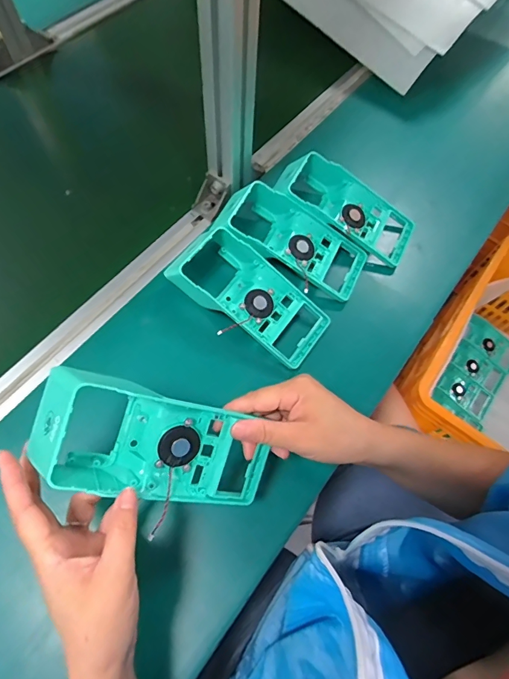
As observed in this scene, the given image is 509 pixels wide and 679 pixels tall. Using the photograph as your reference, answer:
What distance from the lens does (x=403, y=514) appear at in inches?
21.16

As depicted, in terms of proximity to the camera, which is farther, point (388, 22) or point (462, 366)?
point (462, 366)

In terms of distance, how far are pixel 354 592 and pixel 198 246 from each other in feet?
1.238

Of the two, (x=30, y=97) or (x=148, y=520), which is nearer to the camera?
(x=148, y=520)

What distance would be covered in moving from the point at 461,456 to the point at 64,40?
880 mm

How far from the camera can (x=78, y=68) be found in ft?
2.440

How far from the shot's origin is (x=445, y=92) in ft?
2.290

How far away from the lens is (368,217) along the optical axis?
54.9 centimetres

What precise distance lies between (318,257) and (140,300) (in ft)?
0.741

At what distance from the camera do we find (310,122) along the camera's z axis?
653 mm

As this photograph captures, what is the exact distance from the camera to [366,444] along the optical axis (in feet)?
1.113

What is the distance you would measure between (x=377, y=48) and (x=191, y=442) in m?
0.698

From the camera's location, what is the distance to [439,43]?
61.3 cm

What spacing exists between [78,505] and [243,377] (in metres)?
0.213

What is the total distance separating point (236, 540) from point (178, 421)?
0.490ft

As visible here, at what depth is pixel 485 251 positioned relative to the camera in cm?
112.4

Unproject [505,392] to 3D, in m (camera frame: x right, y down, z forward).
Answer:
(0.652, 0.139, 1.066)

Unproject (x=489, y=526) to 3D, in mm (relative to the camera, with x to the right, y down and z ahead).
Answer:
(194, 154, 339)

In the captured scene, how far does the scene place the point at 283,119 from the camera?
0.771 meters

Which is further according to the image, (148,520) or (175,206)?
(175,206)

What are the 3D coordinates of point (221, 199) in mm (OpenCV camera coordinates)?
(-44, -187, 549)

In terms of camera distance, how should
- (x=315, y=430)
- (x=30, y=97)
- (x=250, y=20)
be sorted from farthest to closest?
(x=30, y=97) → (x=250, y=20) → (x=315, y=430)

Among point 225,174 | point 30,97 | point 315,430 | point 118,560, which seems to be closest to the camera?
point 118,560
